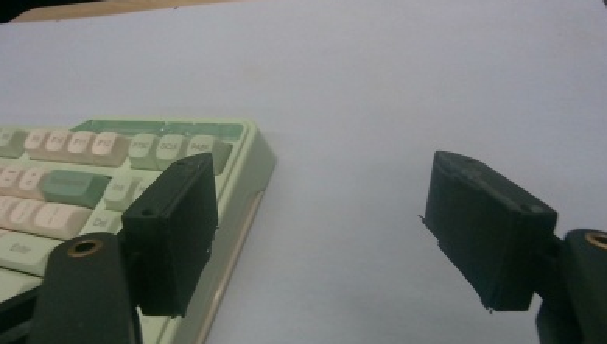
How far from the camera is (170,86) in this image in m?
0.290

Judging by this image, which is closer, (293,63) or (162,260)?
(162,260)

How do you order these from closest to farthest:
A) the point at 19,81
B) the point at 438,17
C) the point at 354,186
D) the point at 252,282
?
the point at 252,282 < the point at 354,186 < the point at 438,17 < the point at 19,81

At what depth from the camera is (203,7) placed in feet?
1.260

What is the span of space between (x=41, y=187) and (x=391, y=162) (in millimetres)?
195

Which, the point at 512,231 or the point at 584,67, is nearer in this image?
the point at 512,231

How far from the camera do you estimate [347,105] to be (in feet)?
0.742

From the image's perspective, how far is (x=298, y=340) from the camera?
0.465 feet

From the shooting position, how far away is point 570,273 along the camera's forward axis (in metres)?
0.062

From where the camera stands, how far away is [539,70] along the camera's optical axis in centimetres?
21.0

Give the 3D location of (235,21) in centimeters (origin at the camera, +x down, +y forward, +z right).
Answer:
(-15.3, 34.3, -6.9)

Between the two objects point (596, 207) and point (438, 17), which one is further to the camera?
point (438, 17)

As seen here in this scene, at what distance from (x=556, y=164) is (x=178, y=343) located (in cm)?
19.0

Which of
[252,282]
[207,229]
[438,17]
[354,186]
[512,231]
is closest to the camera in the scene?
[512,231]

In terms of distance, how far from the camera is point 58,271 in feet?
0.196

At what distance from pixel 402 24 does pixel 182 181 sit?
0.251 meters

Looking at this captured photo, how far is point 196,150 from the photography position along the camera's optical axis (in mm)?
168

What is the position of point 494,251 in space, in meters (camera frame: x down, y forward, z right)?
(0.018, 0.076, 0.043)

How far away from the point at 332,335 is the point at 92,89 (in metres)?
0.310

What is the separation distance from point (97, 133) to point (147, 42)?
0.186 metres

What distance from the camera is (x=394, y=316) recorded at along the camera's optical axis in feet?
0.458

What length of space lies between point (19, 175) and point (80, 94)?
0.150m

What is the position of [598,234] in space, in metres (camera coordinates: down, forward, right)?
(0.013, 0.068, 0.059)
